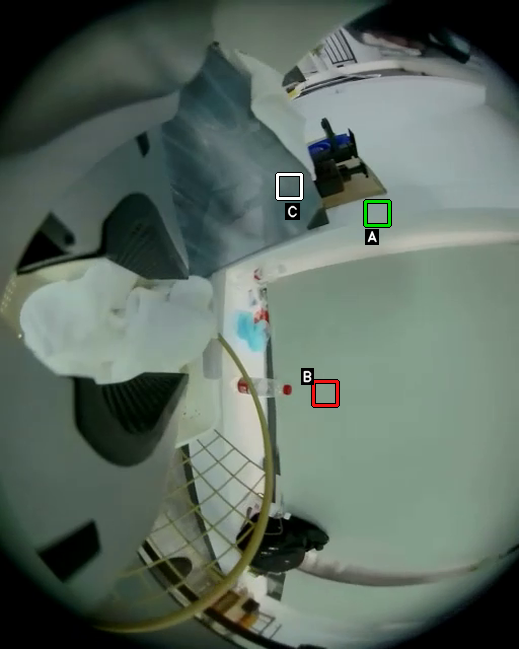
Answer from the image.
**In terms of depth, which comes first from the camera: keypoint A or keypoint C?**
keypoint C

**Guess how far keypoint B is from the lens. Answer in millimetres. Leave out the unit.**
509

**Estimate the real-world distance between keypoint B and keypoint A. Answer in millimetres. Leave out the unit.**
604

